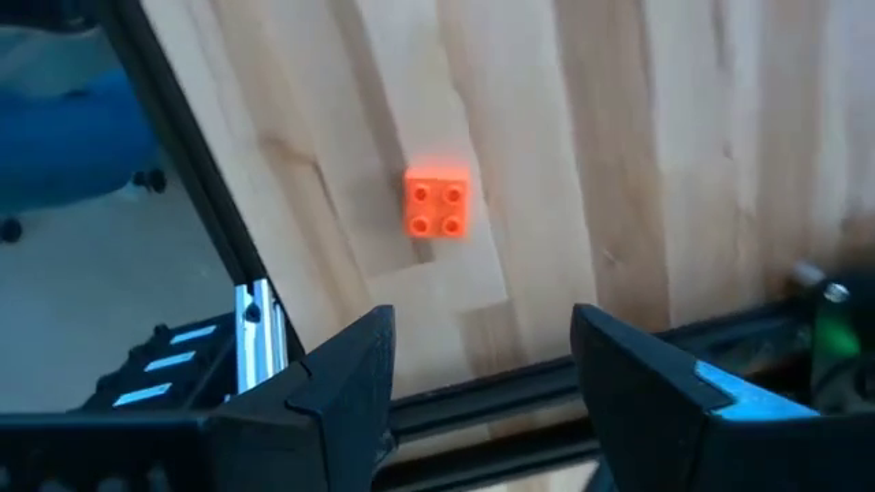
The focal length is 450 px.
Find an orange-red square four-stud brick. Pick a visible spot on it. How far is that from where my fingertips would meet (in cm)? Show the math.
Where the fingertips would meet: pixel (490, 323), depth: about 10.9 cm
Orange-red square four-stud brick: pixel (438, 205), depth: about 22.4 cm
Forward = object depth - fingertip depth = 22.4 - 10.9 = 11.5 cm
Right of the fingertips: about -1.5 cm
Down from the fingertips: about -4.0 cm
Straight-line distance = sqrt(forward^2 + right^2 + down^2) = sqrt(11.5^2 + (-1.5)^2 + (-4.0)^2) = 12.3 cm
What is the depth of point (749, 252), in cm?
26.9
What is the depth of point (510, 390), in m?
0.286
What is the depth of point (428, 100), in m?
0.223
